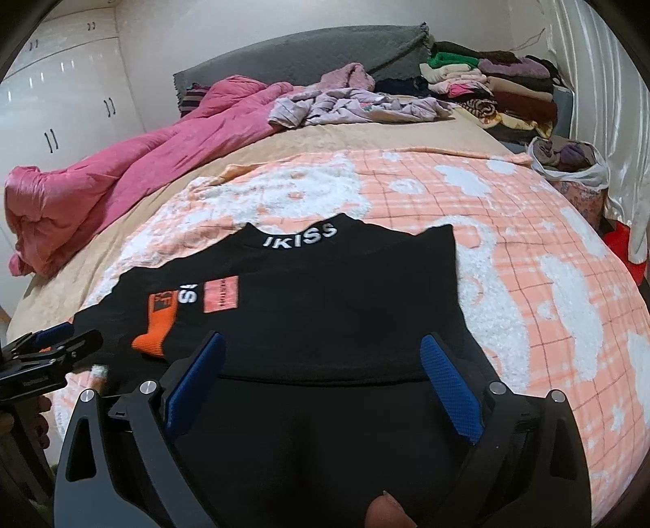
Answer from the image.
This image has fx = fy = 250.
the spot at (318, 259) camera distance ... 283 mm
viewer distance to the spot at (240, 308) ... 250 mm
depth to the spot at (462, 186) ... 387 mm
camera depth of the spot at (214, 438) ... 154 mm
